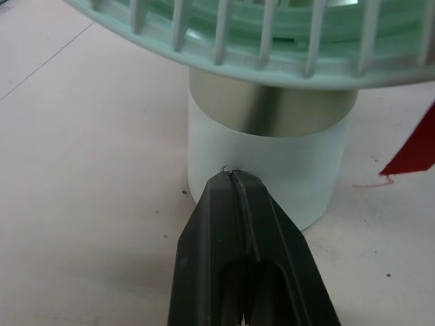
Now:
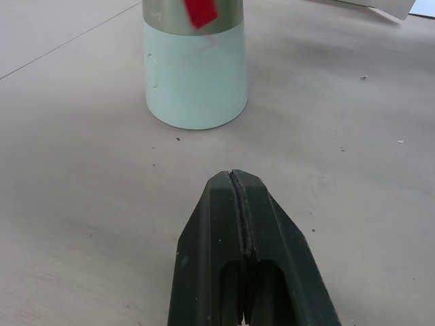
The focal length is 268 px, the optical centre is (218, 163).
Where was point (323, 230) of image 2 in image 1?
[402, 276]
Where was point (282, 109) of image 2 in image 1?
hidden
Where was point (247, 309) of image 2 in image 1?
on the gripper
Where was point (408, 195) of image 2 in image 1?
out of view
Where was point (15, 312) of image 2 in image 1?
out of view
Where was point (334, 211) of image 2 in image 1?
[402, 245]
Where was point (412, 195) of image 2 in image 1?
out of view
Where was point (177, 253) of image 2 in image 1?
on the gripper
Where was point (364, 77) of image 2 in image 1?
hidden
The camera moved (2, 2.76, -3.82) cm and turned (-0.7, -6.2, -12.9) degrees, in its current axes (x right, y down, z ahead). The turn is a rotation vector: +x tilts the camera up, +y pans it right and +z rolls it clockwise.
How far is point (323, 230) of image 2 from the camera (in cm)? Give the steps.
Match in image 1: (402, 276)
Lens distortion: small
Corrected for the turn = (402, 276) rotated by (0.7, 6.2, 12.9) degrees = (414, 325)
Disparity in y = 325 - 230 = 95 px
Pixels from centre = 325 - 163 = 162 px
Depth = (focal length · move down - pixels from centre · move ahead) / disparity = (268 · 2.76 - 162 · (-3.82)) / 95 = (739.68 - (-618.84)) / 95 = 1358.52 / 95 = 14.3 cm
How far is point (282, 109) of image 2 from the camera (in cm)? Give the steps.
Match in image 1: hidden, so can't triangulate
Estimated depth ≈ 20.5 cm
